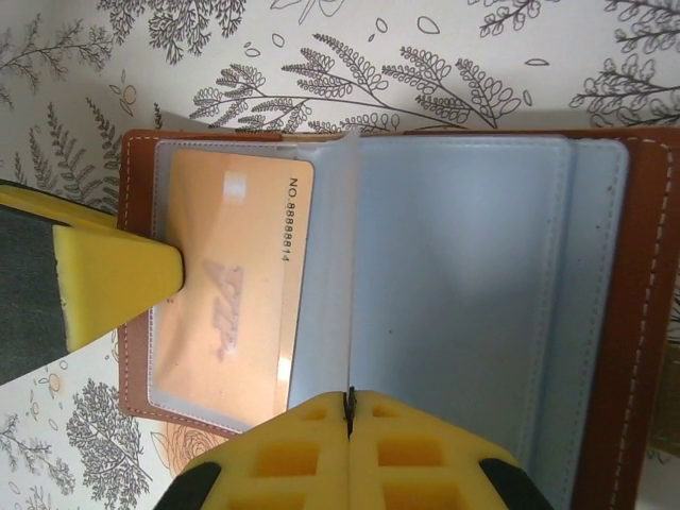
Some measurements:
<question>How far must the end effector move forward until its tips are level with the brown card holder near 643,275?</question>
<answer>5 millimetres.</answer>
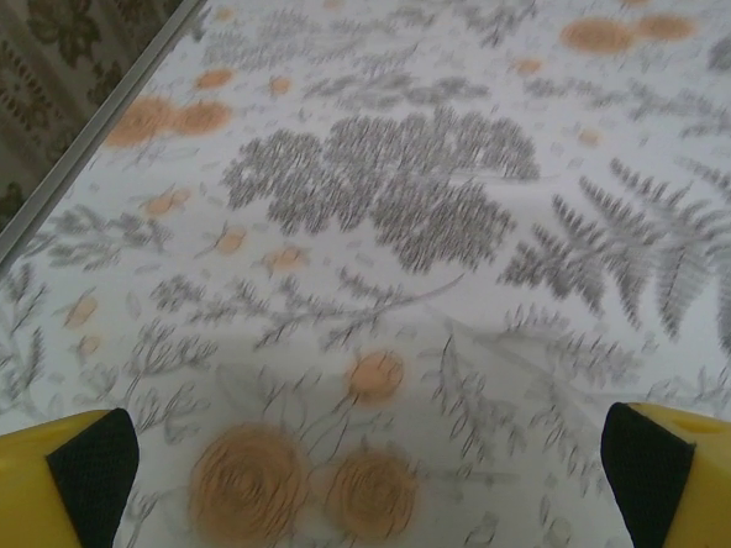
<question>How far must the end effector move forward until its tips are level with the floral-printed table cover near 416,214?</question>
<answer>136 millimetres.</answer>
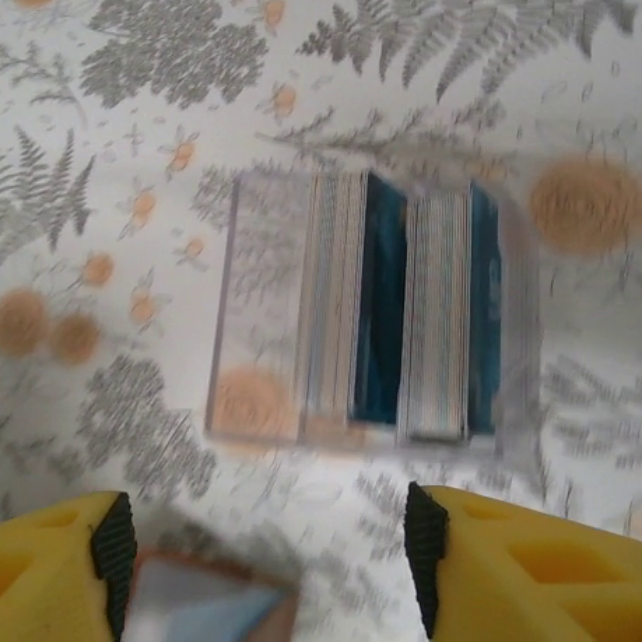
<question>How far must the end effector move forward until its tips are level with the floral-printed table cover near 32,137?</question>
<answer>282 millimetres.</answer>
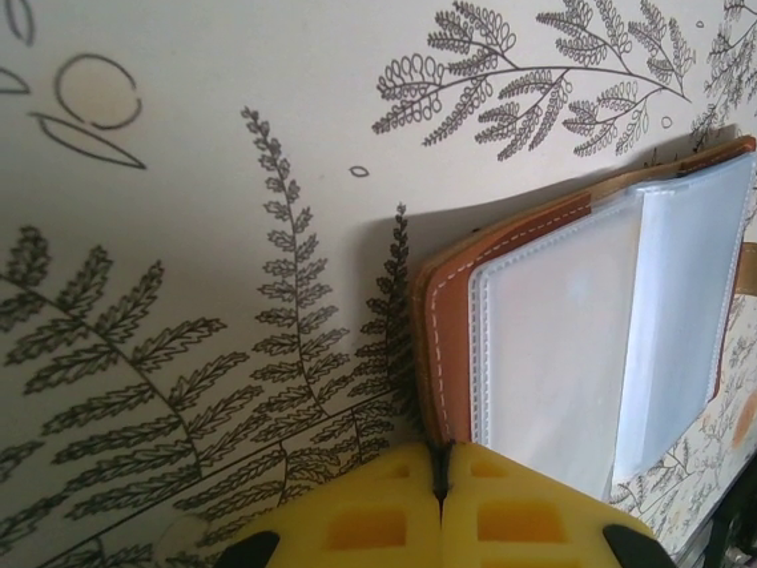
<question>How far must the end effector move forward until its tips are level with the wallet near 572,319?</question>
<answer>29 millimetres.</answer>
